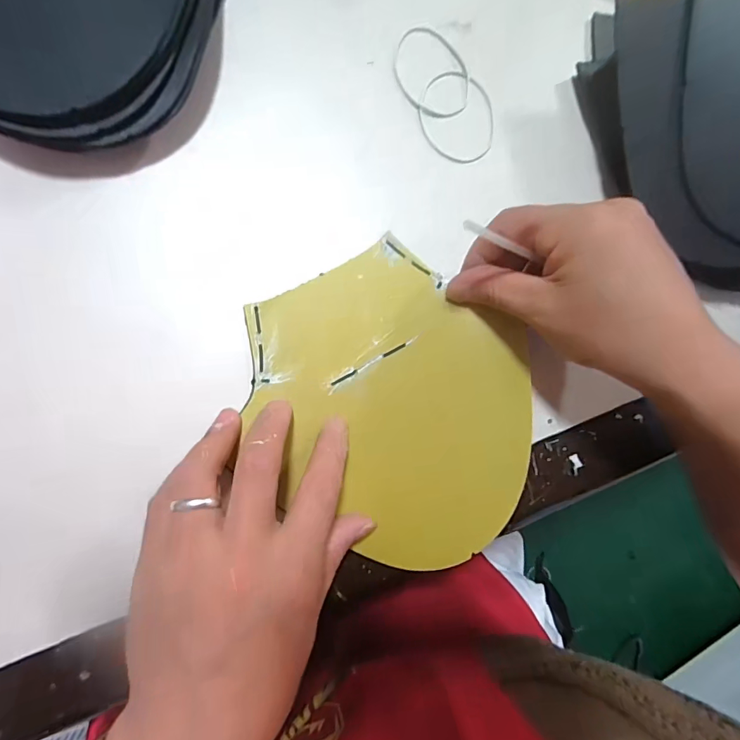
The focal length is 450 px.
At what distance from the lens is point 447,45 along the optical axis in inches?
10.96

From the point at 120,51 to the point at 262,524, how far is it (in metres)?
0.24

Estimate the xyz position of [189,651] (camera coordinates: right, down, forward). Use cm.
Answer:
(-6.9, 10.8, 17.3)

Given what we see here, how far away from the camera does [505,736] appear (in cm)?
17.0

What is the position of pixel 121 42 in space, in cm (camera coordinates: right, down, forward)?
(-12.5, -16.5, 22.7)

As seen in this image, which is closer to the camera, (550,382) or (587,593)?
(550,382)

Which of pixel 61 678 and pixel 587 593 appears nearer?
pixel 61 678

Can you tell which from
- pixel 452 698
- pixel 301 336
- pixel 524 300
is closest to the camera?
pixel 452 698

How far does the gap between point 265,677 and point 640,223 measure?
25.0 cm

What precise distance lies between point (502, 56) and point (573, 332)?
7.83 inches

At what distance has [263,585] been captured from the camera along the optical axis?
0.18 meters

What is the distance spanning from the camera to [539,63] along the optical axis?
0.957 feet

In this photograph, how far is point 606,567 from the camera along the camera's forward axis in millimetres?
1076

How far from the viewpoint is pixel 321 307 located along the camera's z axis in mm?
256

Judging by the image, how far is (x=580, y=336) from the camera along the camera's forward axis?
0.21 metres

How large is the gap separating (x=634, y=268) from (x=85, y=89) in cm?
26.6

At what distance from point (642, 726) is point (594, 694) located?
0.059 feet

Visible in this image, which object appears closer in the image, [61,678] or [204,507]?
[204,507]

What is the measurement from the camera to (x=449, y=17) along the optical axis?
282mm

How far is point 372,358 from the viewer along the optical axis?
256mm

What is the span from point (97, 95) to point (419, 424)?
0.24 meters

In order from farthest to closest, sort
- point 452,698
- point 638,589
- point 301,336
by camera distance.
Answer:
point 638,589 → point 301,336 → point 452,698

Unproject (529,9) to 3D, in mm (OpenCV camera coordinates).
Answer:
(105, -235, 295)
